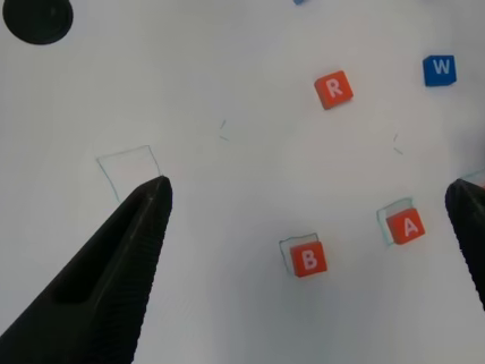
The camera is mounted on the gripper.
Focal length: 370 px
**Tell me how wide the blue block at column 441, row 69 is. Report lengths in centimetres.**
Approximately 3.6 cm.

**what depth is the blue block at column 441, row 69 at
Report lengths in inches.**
Approximately 15.5 in.

